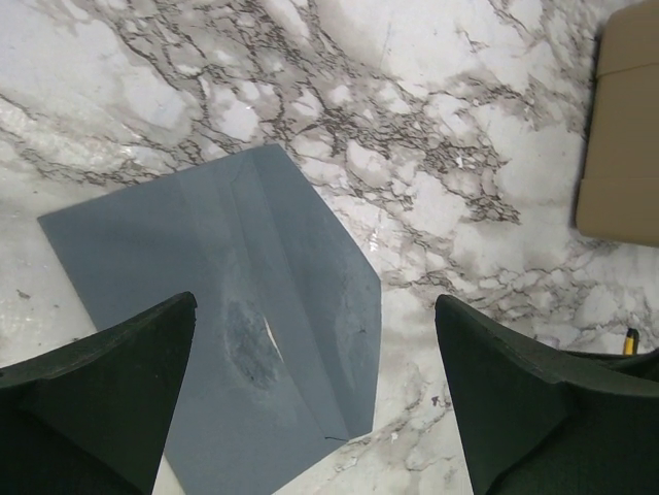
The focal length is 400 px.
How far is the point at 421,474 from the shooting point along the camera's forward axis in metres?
0.347

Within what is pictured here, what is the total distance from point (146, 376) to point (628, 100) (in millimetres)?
412

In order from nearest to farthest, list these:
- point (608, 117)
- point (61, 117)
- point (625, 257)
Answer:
point (61, 117), point (608, 117), point (625, 257)

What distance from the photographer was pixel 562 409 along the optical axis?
67 millimetres

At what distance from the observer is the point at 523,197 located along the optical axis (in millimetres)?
354

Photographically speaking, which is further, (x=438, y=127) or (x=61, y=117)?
(x=438, y=127)

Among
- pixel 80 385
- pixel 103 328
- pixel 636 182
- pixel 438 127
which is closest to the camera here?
pixel 80 385

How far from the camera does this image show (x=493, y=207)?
33.8cm

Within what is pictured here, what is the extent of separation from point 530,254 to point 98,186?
346 millimetres

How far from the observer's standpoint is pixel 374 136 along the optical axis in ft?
0.896

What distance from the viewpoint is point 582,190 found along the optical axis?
372 mm

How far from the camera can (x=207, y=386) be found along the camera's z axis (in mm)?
244

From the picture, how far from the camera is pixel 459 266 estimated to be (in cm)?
32.9

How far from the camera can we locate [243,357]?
0.252 m

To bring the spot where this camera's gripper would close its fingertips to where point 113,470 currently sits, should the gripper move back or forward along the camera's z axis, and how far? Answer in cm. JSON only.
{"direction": "back", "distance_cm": 5.5}

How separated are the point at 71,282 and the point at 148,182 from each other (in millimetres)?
64

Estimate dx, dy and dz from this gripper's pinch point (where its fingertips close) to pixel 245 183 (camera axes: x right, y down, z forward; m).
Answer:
(-0.045, -0.059, 0.087)

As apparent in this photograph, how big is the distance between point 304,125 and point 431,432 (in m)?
0.271

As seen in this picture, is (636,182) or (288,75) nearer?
(288,75)

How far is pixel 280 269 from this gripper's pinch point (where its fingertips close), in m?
0.109

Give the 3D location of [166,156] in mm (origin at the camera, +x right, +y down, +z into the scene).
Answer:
(-89, -51, 215)

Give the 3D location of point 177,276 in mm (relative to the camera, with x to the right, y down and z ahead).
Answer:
(-87, 14, 227)

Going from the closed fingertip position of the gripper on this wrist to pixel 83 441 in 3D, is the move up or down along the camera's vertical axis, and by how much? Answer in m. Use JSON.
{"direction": "down", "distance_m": 0.020}

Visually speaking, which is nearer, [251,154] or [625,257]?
[251,154]

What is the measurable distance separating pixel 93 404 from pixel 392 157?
0.239m

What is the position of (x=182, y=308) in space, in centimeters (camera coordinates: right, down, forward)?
(-5.1, 1.9, 13.6)

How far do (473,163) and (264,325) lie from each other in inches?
8.02
